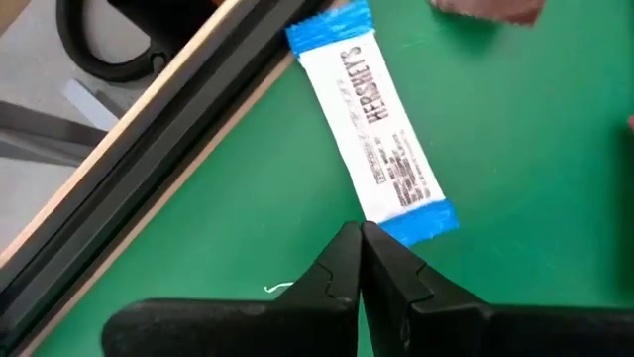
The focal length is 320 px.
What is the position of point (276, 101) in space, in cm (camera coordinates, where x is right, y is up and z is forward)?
(-1.8, 3.3, 13.3)

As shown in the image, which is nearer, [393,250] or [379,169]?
[393,250]

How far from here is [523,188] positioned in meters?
0.123

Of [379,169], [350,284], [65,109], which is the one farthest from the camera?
[65,109]

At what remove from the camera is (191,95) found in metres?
0.124

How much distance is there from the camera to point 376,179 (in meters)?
0.119

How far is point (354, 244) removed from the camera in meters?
0.085

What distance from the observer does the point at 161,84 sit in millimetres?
124

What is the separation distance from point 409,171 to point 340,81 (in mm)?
43

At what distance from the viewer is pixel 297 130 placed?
132 millimetres

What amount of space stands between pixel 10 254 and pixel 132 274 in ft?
0.148

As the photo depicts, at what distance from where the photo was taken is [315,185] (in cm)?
13.0

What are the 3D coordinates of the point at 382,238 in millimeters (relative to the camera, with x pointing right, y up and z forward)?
(17, -16, 89)

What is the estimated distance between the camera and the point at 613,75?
123 mm

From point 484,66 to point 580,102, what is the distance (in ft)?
0.126

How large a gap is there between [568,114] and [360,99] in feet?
0.266

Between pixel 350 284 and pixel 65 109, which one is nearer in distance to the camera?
pixel 350 284

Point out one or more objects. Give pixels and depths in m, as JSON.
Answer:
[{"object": "blue-white wrapped bar", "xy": [374, 134], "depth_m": 0.121}]
